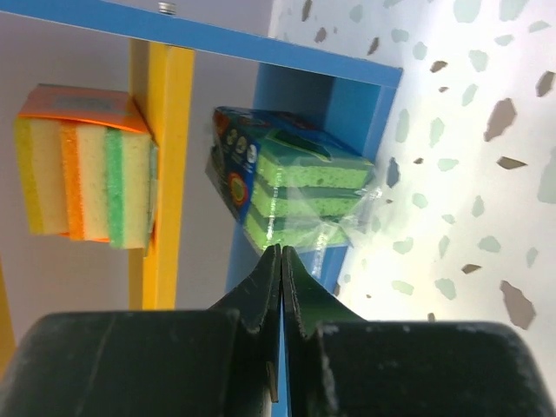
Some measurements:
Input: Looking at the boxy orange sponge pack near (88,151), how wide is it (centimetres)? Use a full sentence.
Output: The estimated width of the boxy orange sponge pack near (88,151) is 7.4 cm.
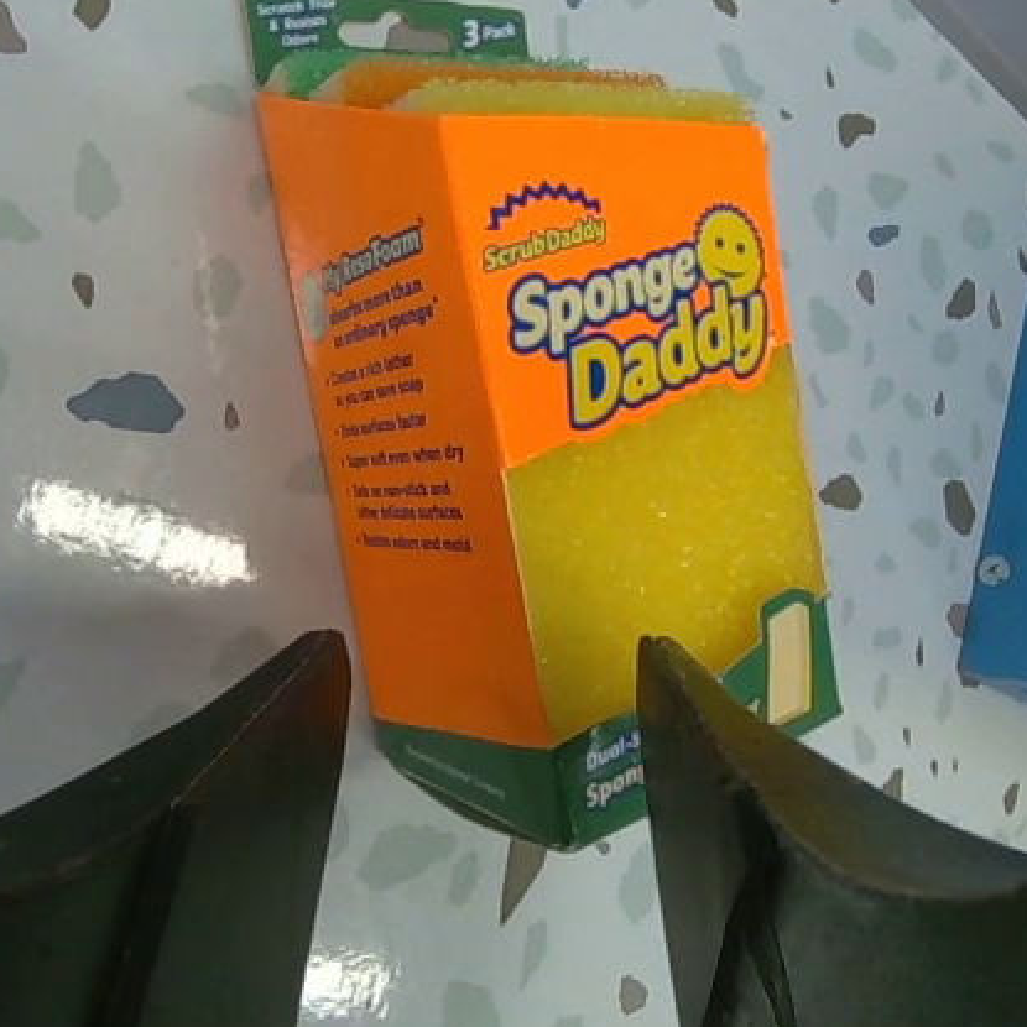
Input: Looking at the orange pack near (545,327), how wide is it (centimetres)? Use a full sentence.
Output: The estimated width of the orange pack near (545,327) is 9.0 cm.
